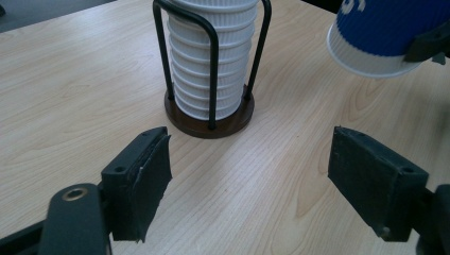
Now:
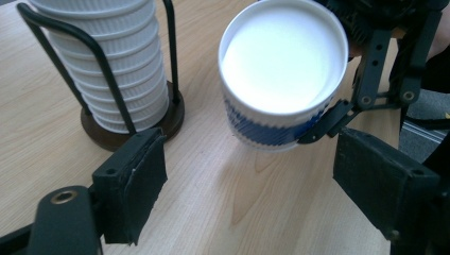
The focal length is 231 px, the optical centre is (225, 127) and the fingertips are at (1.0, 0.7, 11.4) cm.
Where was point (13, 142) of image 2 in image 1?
[108, 115]
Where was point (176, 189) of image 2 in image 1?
[240, 181]
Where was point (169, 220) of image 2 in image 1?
[233, 208]
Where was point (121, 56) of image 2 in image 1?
[225, 48]
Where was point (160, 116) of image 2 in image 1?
[234, 109]
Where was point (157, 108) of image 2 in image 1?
[234, 101]
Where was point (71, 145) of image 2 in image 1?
[155, 123]
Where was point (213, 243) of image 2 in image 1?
[278, 231]
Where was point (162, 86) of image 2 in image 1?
[242, 82]
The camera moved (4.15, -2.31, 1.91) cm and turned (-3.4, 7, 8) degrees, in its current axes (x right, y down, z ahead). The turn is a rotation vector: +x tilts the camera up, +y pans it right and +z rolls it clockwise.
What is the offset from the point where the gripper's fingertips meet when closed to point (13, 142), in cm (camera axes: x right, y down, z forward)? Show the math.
Match in image 1: (108, 115)
Lens distortion: small
With the camera's turn undone = (108, 115) rotated by (3.4, -7, -8) degrees = (68, 120)
Disparity in x = 68 - 13 = 55 px
Pixels from centre = 68 - 225 = -157 px
Depth = (focal length * move right - pixels from centre * move ahead) / disparity = (231 * 4.15 - (-157) * 1.91) / 55 = (958.65 - (-299.87)) / 55 = 1258.52 / 55 = 22.9 cm
Right of the camera ≈ -21.3 cm
Down from the camera ≈ 1.5 cm
Offset = (right, down, depth) - fingertips = (-21.3, 1.5, 22.9) - (1.0, 0.7, 11.4) = (-22.3, 0.8, 11.5) cm
Between the fingers? no
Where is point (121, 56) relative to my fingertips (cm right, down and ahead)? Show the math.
Match in image 1: (225, 48)
Lens distortion: small
With the camera's turn undone = (225, 48) rotated by (3.4, -7, -8) degrees = (184, 34)
Disparity in x = 184 - 121 = 63 px
Pixels from centre = 184 - 225 = -41 px
Depth = (focal length * move right - pixels from centre * move ahead) / disparity = (231 * 4.15 - (-41) * 1.91) / 63 = (958.65 - (-78.31)) / 63 = 1036.96 / 63 = 16.5 cm
Right of the camera = (x - centre x) * depth / focal length = (121 - 225) * 16.5 / 231 = -7.4 cm
Down from the camera = (y - centre y) * depth / focal length = (56 - 127) * 16.5 / 231 = -5.1 cm
Offset = (right, down, depth) - fingertips = (-7.4, -5.1, 16.5) - (1.0, 0.7, 11.4) = (-8.4, -5.8, 5.1) cm
Between the fingers? no
